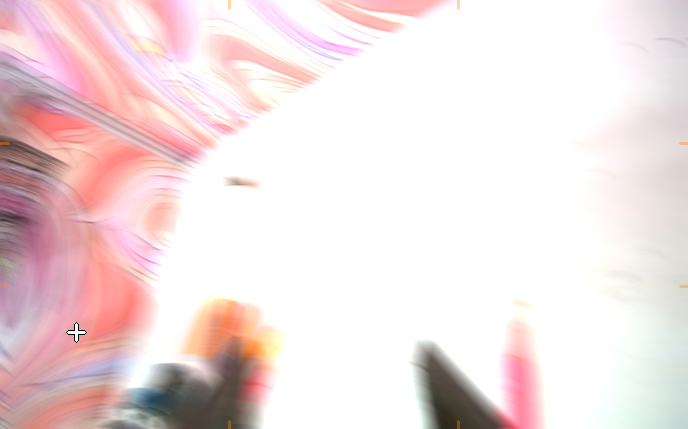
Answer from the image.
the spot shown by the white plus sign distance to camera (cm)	57.3
